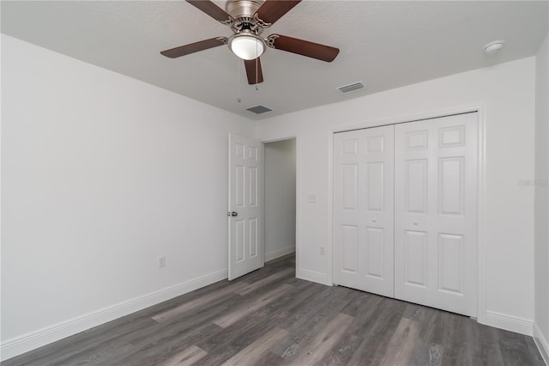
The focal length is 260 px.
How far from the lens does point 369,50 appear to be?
2.20 m

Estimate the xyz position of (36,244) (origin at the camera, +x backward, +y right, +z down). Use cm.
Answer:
(-215, -199, 51)

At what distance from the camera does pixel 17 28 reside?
193 cm

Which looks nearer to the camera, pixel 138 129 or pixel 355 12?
pixel 355 12

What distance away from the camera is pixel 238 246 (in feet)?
12.6

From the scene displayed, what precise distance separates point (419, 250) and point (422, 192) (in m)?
0.65

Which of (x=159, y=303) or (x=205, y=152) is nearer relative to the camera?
(x=159, y=303)

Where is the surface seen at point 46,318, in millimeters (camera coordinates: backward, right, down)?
(-2191, -1941, 1151)

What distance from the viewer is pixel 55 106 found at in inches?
89.6

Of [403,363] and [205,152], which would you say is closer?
[403,363]

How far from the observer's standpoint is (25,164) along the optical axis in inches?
83.0

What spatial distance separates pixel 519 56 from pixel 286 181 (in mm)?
3724

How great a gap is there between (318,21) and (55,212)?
2.68 meters

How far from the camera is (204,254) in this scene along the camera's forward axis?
3.55m

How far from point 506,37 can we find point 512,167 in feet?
3.71

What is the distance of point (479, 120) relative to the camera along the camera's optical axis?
2.54m

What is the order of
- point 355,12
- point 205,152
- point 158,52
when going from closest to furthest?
point 355,12 → point 158,52 → point 205,152

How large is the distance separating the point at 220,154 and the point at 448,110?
2868 mm

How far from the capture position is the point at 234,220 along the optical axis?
3.76 m

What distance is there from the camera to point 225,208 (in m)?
3.86

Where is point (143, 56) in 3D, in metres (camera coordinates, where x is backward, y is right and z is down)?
(-2.32, -1.18, -1.14)

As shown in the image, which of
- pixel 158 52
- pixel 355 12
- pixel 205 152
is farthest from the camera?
pixel 205 152

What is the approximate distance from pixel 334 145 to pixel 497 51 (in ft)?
6.01
